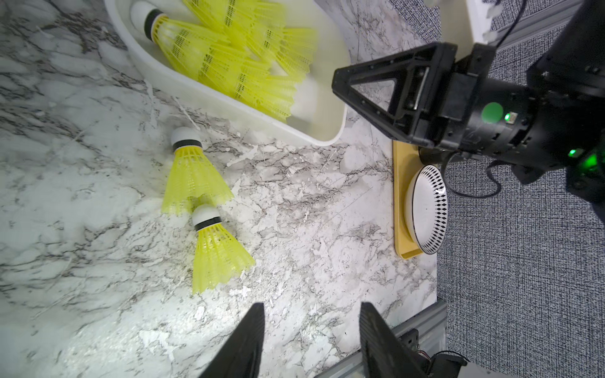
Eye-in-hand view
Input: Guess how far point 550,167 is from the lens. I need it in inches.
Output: 6.9 inches.
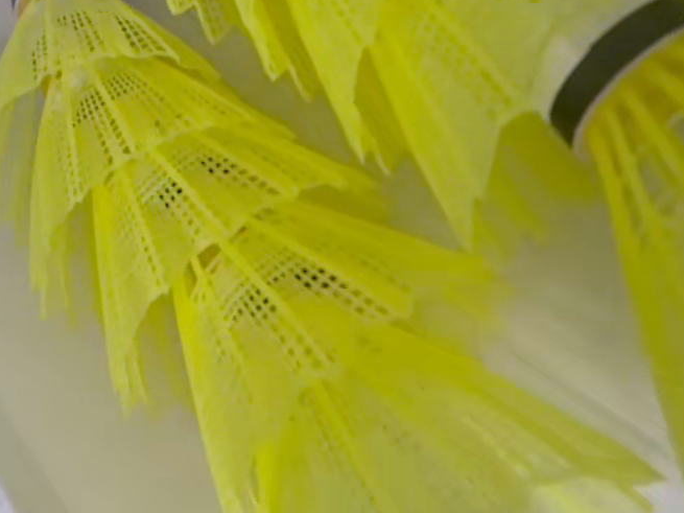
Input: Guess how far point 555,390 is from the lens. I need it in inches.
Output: 5.7 inches.
